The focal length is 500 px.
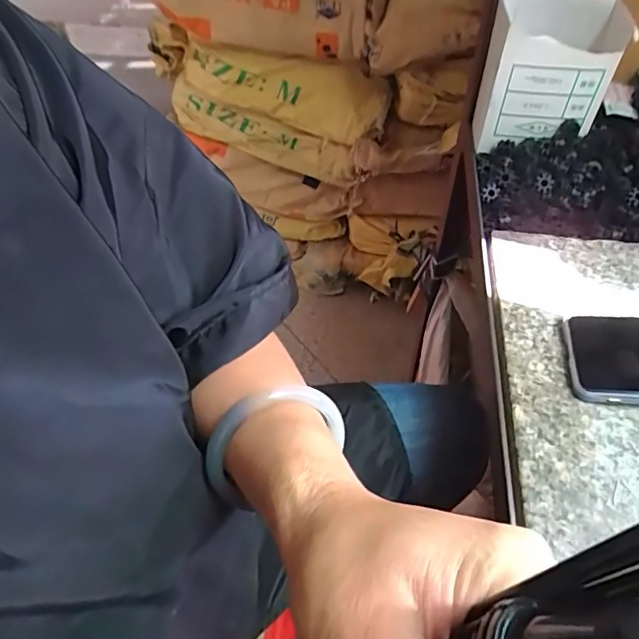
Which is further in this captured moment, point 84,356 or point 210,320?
point 210,320

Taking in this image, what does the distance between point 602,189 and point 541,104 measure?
4.33 inches

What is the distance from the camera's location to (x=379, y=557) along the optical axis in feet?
0.48

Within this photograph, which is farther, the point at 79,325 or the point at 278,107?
the point at 278,107

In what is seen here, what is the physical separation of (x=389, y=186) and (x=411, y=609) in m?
1.29

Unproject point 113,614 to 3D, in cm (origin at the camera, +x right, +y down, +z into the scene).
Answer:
(-9.1, 13.0, 23.8)

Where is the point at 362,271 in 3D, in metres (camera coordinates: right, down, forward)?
(0.127, -0.142, 1.467)

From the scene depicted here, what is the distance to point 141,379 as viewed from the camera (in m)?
0.24

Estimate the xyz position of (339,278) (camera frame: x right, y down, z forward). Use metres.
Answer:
(0.062, -0.122, 1.481)

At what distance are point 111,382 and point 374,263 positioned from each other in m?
1.25

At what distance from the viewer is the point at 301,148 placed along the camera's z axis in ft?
3.91

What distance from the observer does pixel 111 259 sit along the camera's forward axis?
21.7 centimetres

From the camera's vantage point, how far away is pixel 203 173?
291 mm

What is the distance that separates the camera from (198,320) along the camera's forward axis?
0.931 ft

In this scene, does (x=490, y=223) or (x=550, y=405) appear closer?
(x=550, y=405)

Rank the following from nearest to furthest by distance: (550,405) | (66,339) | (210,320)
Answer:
(66,339)
(210,320)
(550,405)

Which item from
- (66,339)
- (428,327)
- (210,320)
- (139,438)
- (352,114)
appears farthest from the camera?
(352,114)

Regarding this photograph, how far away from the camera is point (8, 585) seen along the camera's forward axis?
0.593 ft

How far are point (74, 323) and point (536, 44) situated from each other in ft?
1.52

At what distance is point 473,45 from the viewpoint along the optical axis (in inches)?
35.40

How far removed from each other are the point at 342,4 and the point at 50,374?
927 millimetres

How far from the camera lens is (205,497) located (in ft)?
0.85

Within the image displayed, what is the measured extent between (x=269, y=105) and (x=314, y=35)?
18.7cm
